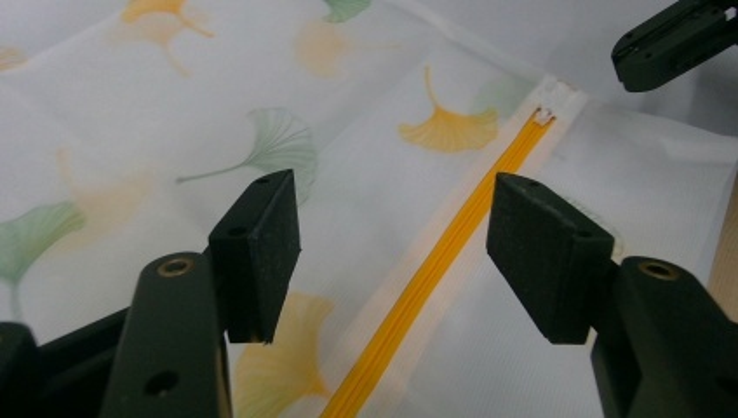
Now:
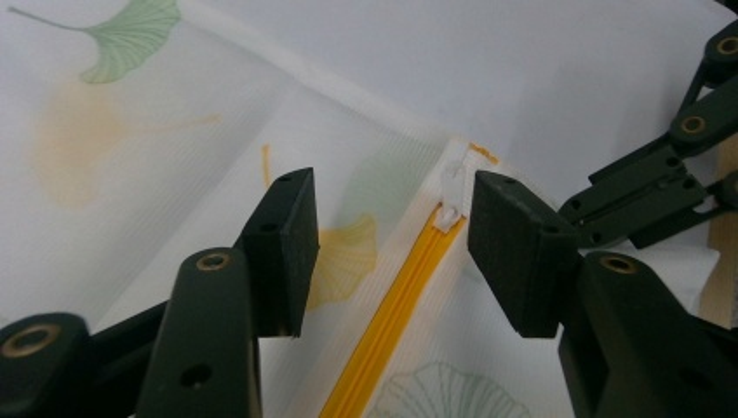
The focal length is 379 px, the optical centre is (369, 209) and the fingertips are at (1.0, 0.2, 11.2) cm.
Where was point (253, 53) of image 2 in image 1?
[417, 17]
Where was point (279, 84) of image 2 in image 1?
[433, 36]
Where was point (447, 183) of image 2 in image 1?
[544, 96]
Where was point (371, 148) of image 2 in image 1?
[491, 78]
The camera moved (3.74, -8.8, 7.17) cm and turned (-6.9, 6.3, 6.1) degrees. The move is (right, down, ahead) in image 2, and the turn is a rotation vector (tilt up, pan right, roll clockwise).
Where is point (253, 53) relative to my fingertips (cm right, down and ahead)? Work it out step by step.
Match in image 1: (417, 17)
Lens distortion: small
Corrected for the turn = (417, 17) rotated by (6.9, -6.3, -6.1) degrees = (353, -45)
Disparity in x = 353 − 253 = 100 px
Pixels from centre = 353 − 369 = -16 px
Depth = (focal length × move right − pixels from centre × move ahead) ÷ disparity = (379 × 3.74 − (-16) × 7.17) ÷ 100 = (1417.46 − (-114.72)) ÷ 100 = 1532.18 ÷ 100 = 15.3 cm
Right of the camera = (x − centre x) × depth ÷ focal length = (253 − 369) × 15.3 ÷ 379 = -4.7 cm
Down from the camera = (y − centre y) × depth ÷ focal length = (53 − 209) × 15.3 ÷ 379 = -6.3 cm
From the fingertips = (right, down, depth) − fingertips = (-4.7, -6.3, 15.3) − (1.0, 0.2, 11.2) = (-5.7, -6.5, 4.1) cm
Between the fingers? no
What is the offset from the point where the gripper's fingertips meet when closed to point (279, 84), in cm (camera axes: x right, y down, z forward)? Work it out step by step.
Match in image 1: (433, 36)
Lens distortion: small
Corrected for the turn = (433, 36) rotated by (6.9, -6.3, -6.1) degrees = (371, -25)
Disparity in y = -25 − 84 = -109 px
Pixels from centre = -25 − 209 = -234 px
Depth = (focal length × move down − pixels from centre × move ahead) ÷ disparity = (379 × (-8.8) − (-234) × 7.17) ÷ (-109) = (-3335.2 − (-1677.78)) ÷ (-109) = -1657.42 ÷ (-109) = 15.2 cm
Right of the camera = (x − centre x) × depth ÷ focal length = (279 − 369) × 15.2 ÷ 379 = -3.6 cm
Down from the camera = (y − centre y) × depth ÷ focal length = (84 − 209) × 15.2 ÷ 379 = -5.0 cm
From the fingertips = (right, down, depth) − fingertips = (-3.6, -5.0, 15.2) − (1.0, 0.2, 11.2) = (-4.6, -5.2, 4.0) cm
Between the fingers? no
